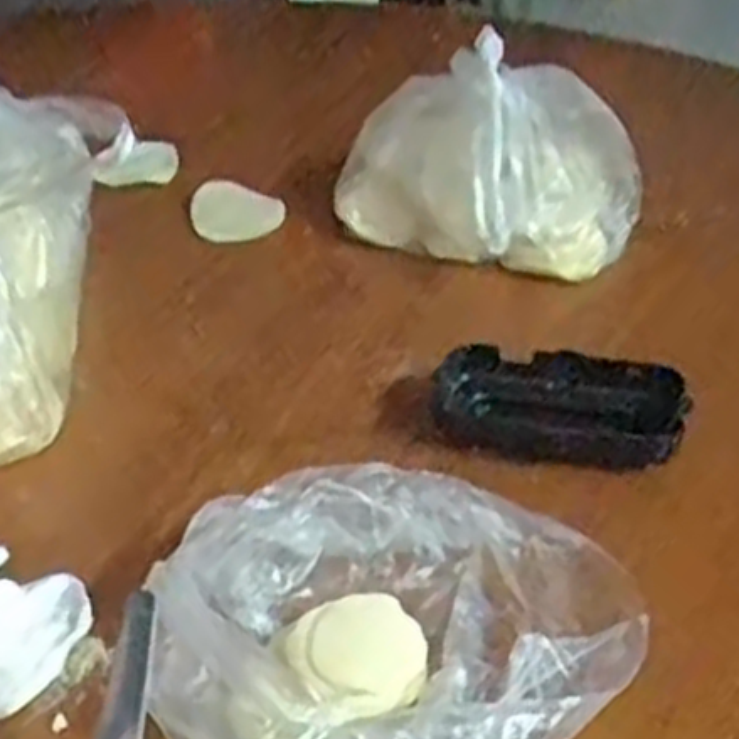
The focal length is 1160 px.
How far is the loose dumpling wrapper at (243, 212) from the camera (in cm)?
67.7
